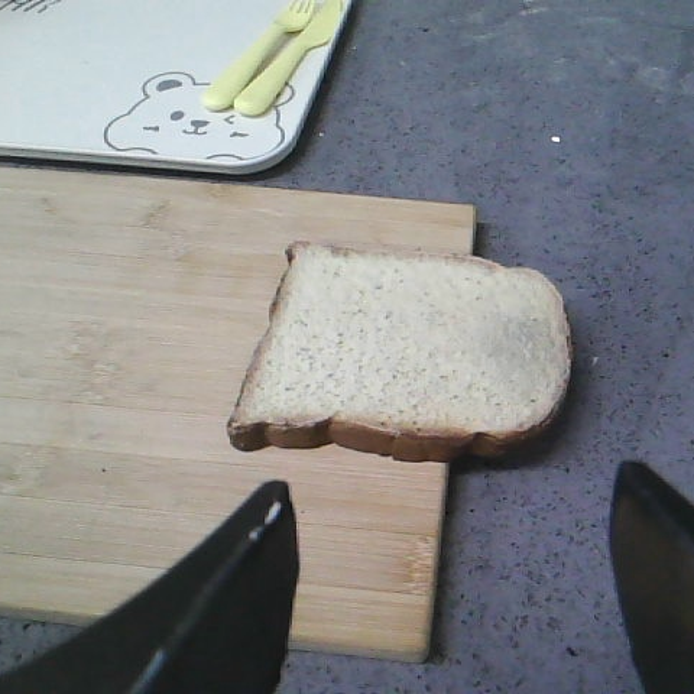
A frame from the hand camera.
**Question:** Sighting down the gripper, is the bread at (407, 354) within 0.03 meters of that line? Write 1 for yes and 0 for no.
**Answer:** 0

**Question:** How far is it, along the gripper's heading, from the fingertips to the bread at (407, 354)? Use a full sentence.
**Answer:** Looking down the gripper's axis, the fingertips are behind the bread at (407, 354) by 7.4 inches.

